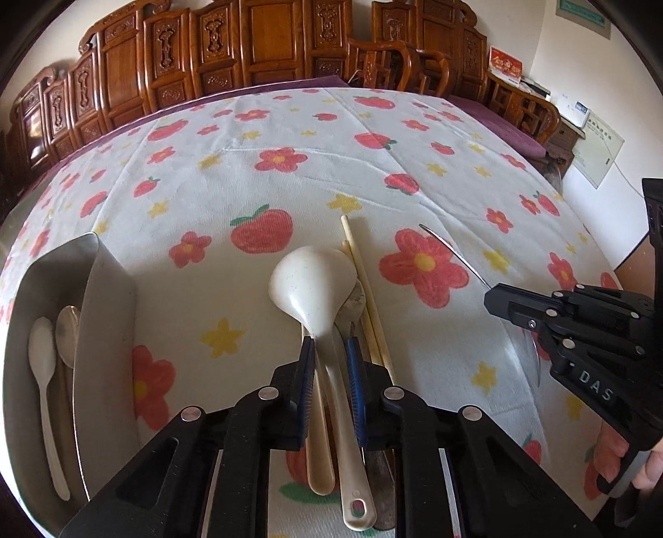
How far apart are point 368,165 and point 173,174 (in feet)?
0.722

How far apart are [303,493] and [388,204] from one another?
0.720 ft

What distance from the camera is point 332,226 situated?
0.632 ft

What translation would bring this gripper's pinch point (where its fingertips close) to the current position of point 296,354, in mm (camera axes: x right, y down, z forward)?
(-19, 6, 7)

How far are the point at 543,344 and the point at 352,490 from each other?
4.74 inches

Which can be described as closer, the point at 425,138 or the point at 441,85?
the point at 425,138

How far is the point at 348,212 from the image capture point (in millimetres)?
203

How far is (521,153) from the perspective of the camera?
675mm

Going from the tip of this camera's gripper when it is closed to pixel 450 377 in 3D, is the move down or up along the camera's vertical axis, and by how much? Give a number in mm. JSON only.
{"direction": "down", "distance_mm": 23}

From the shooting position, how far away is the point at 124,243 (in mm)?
176

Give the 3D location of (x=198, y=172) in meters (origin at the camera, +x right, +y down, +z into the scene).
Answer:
(-0.144, -0.118, 0.231)

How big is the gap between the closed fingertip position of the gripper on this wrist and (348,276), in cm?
4.1

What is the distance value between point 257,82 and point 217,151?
89.5 cm

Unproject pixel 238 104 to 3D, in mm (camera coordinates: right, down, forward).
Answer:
(-169, -323, 361)

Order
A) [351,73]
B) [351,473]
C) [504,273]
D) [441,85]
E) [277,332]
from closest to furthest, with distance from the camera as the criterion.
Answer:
[351,473] → [277,332] → [504,273] → [441,85] → [351,73]

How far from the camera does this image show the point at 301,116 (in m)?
0.318

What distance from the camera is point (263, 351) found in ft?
0.451

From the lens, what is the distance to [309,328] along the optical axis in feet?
0.423

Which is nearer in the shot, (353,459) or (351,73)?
(353,459)

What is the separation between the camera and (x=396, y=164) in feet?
0.826

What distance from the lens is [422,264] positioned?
0.178m

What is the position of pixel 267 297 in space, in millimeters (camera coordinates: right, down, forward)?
(-40, 10, 156)

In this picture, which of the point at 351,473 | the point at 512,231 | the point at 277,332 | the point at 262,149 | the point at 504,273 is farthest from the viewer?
the point at 262,149

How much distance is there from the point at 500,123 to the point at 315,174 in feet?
3.387

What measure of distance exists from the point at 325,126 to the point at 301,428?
0.343 m

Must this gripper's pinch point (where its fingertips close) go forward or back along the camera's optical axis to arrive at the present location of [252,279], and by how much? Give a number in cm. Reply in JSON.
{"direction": "forward", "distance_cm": 3.2}

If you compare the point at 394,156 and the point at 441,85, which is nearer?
the point at 394,156
